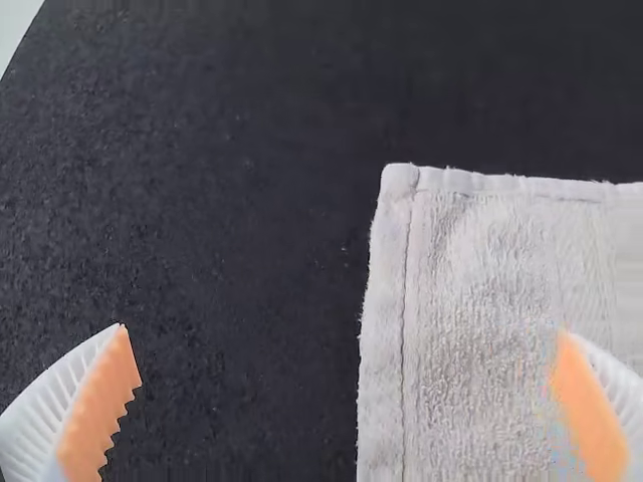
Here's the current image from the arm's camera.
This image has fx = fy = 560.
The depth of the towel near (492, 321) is 7.0 inches.
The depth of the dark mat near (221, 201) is 8.2 inches.
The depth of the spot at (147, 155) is 8.8 inches.
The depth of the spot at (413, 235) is 7.7 inches.
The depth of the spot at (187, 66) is 9.8 inches.
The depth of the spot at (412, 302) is 7.2 inches.
